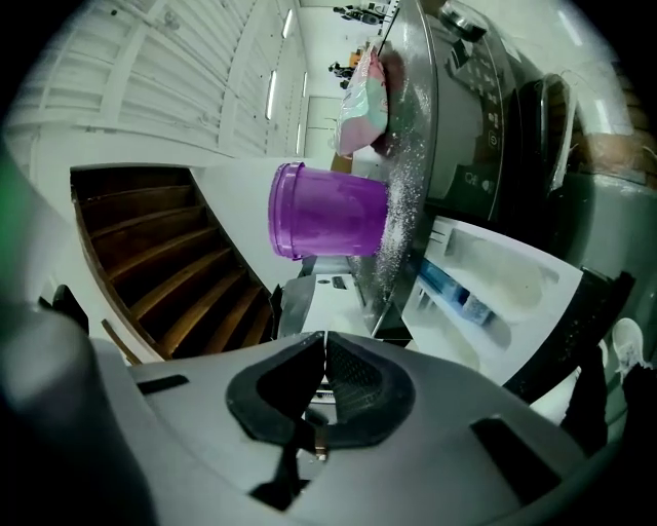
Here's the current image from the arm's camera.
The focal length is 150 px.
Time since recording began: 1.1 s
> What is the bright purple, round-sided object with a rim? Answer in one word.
Bucket
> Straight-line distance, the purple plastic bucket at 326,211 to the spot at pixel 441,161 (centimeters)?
around 14.5 cm
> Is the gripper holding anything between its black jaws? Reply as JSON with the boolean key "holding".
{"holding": false}
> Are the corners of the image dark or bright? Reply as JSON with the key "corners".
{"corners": "dark"}
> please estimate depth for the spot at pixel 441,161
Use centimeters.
around 11.2 cm
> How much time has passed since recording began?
1.1 seconds have passed since recording began.
